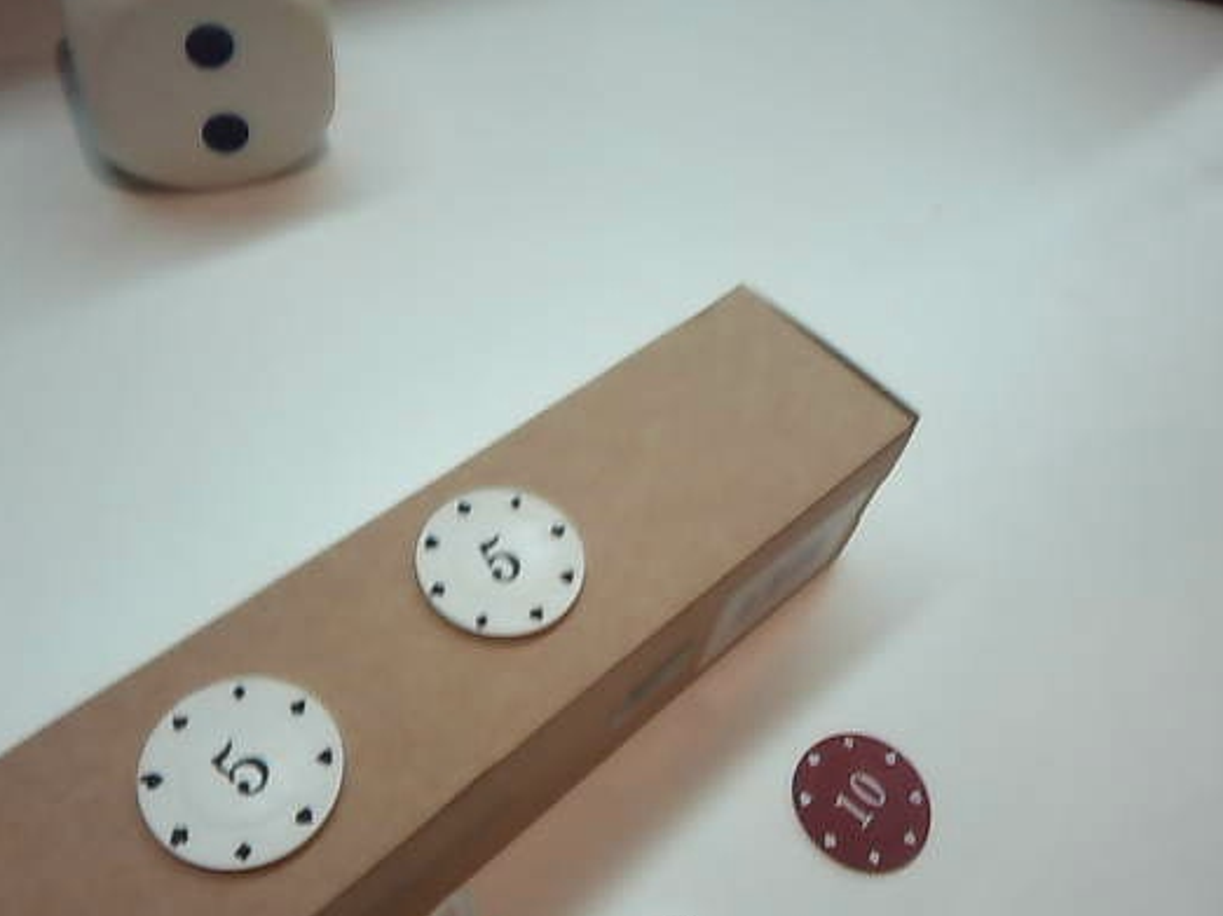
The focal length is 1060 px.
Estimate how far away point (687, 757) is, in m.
0.296
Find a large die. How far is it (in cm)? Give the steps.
Location: (207, 73)
Edge pixels: (78, 83), (333, 83)
Span in the image = 333 - 78 = 255 px
Real span ~ 8.3 cm
Depth = focal length * real span / span in the image = 1060 * 8.3 / 255 = 34.5 cm
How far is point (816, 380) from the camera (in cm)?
28.7
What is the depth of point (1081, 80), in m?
0.506
